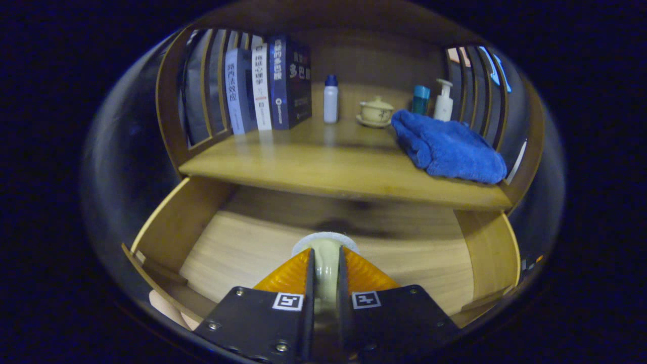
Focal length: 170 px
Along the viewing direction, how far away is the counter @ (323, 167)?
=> 19.6 cm.
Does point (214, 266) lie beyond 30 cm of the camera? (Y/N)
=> N.
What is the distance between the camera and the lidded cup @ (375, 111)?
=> 30.6 cm.
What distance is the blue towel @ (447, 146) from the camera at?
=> 15.7 cm.
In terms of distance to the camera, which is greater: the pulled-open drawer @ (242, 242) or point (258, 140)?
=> Point (258, 140).
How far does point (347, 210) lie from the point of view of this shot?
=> 29.8 cm.
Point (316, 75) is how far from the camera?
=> 34.5 cm.
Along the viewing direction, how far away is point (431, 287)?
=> 16.3 cm.
